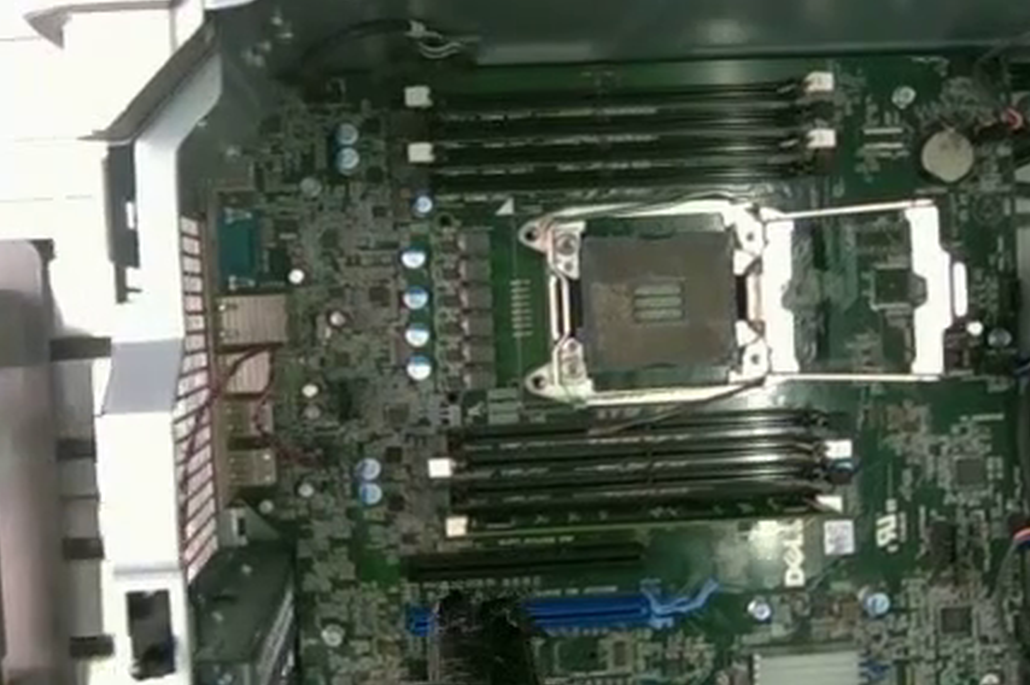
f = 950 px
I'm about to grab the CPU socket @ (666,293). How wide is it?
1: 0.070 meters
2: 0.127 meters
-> 1
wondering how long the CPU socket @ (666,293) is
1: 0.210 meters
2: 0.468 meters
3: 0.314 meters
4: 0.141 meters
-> 4
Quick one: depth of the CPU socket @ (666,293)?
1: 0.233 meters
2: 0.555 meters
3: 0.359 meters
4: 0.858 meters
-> 3
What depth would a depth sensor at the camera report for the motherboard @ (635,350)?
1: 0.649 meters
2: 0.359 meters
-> 2
